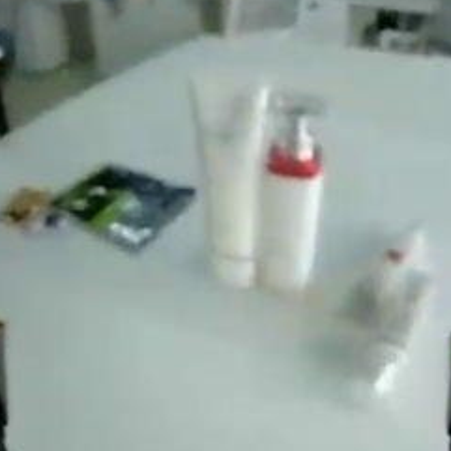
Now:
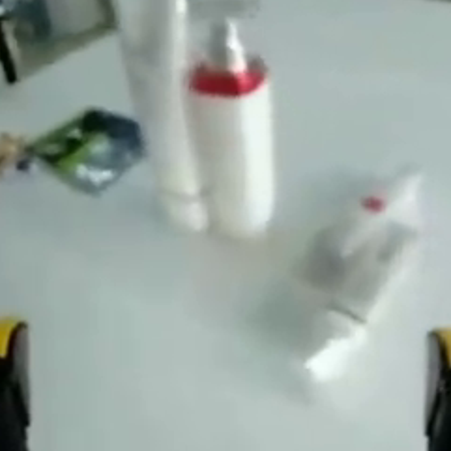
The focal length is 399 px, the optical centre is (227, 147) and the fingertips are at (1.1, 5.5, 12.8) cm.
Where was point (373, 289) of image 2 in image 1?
[407, 324]
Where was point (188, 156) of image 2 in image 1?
[250, 225]
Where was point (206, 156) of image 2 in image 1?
[267, 225]
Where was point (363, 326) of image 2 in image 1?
[406, 353]
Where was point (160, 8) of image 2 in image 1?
[242, 102]
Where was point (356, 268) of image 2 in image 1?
[389, 309]
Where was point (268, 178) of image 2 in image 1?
[312, 241]
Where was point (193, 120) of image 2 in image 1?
[260, 196]
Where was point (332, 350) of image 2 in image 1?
[387, 374]
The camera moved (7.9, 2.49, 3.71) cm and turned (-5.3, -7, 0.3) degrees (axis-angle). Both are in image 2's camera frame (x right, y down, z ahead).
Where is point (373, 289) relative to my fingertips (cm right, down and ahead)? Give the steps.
Same point in image 1: (407, 324)
Lens distortion: too large to triangulate
Estimated depth ≈ 20.4 cm
Right of the camera ≈ 8.2 cm
Down from the camera ≈ 8.0 cm
Offset = (right, down, depth) − fingertips = (8.2, 8.0, 20.4) − (1.1, 5.5, 12.8) = (7.1, 2.5, 7.6) cm
Between the fingers? no
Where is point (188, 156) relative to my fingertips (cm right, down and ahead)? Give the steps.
Same point in image 1: (250, 225)
Lens distortion: small
Corrected for the turn = (250, 225) rotated by (5.3, 7, -0.3) degrees = (299, 188)
Disparity in x = 299 − 188 = 111 px
Pixels from centre = 299 − 227 = 72 px
Depth = (focal length × move right − pixels from centre × move ahead) / disparity = (399 × 7.9 − 72 × 3.71) / 111 = (3152.1 − 267.12) / 111 = 2884.98 / 111 = 26.0 cm
Right of the camera = (x − centre x) × depth / focal length = (188 − 227) × 26.0 / 399 = -2.5 cm
Down from the camera = (y − centre y) × depth / focal length = (156 − 147) × 26.0 / 399 = 0.6 cm
Offset = (right, down, depth) − fingertips = (-2.5, 0.6, 26.0) − (1.1, 5.5, 12.8) = (-3.6, -4.9, 13.2) cm
Between the fingers? no
